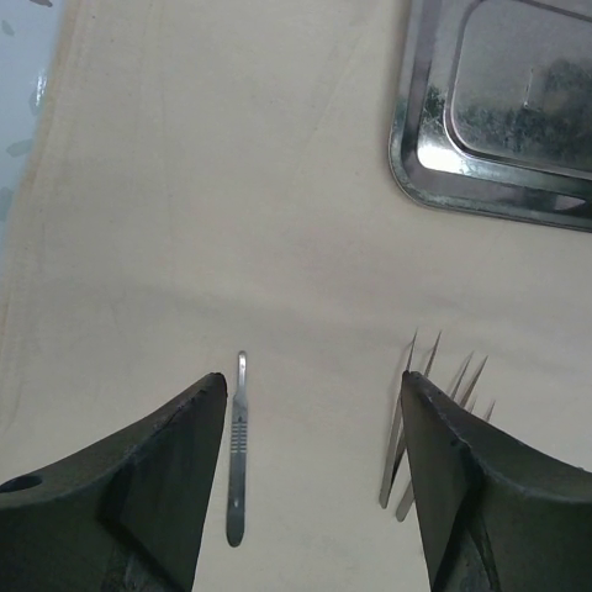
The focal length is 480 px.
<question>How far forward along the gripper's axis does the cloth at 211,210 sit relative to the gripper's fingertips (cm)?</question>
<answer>13.5 cm in the pointing direction.</answer>
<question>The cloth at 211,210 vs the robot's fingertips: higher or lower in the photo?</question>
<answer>In the photo, the cloth at 211,210 appears higher than the robot's fingertips.</answer>
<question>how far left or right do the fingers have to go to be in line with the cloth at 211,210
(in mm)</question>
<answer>Around 63 mm left.</answer>
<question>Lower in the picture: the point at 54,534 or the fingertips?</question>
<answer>In the picture, the point at 54,534 appears lower than the fingertips.</answer>
